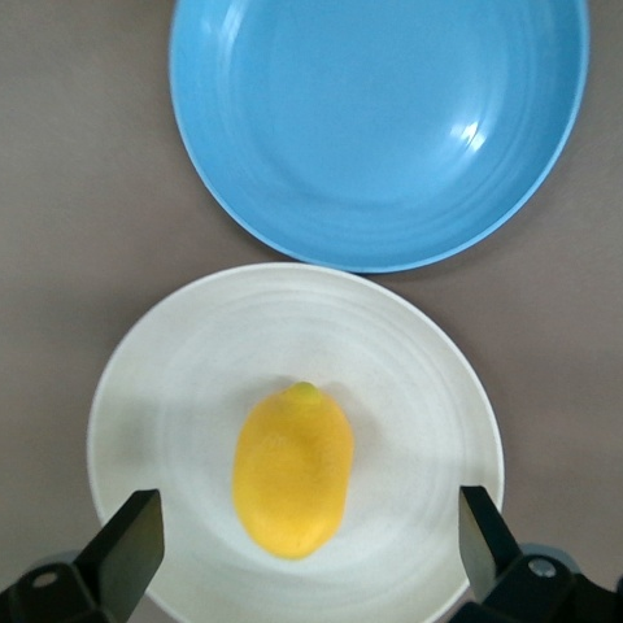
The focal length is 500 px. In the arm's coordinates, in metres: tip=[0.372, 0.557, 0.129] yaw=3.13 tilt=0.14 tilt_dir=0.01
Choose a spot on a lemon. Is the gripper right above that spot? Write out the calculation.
Lemon: at (293, 454)
Spot straight below the gripper: (351, 396)
Offset right in the picture: about -0.024 m
Offset up in the picture: about -0.017 m
Picture right, in the arm's axes = (cos(yaw), sin(yaw)) = (cos(3.13), sin(3.13)) = (-1.000, 0.012)
Picture up, in the arm's axes = (-sin(yaw), cos(yaw)) = (-0.012, -1.000)
Move = offset right * picture right + offset up * picture up = -0.024 * (-1.000, 0.012) + (-0.017) * (-0.012, -1.000) = (0.024, 0.017) m
Target = tip + move = (0.372, 0.557) + (0.024, 0.017) = (0.396, 0.574) m
Length of the move = sqrt(0.024^2 + 0.017^2) = 0.029 m
Lined up (within 0.02 m)? 0.029 >= 0.02, so no
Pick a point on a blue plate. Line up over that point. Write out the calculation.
Blue plate: at (371, 135)
Spot straight below the gripper: (351, 396)
Offset right in the picture: about 0.011 m
Offset up in the picture: about 0.139 m
Picture right, in the arm's axes = (cos(yaw), sin(yaw)) = (cos(3.13), sin(3.13)) = (-1.000, 0.012)
Picture up, in the arm's axes = (-sin(yaw), cos(yaw)) = (-0.012, -1.000)
Move = offset right * picture right + offset up * picture up = 0.011 * (-1.000, 0.012) + 0.139 * (-0.012, -1.000) = (-0.013, -0.139) m
Target = tip + move = (0.372, 0.557) + (-0.013, -0.139) = (0.359, 0.418) m
Length of the move = sqrt((-0.013)^2 + (-0.139)^2) = 0.140 m
Lined up already (within 0.02 m)? 0.140 >= 0.02, so no
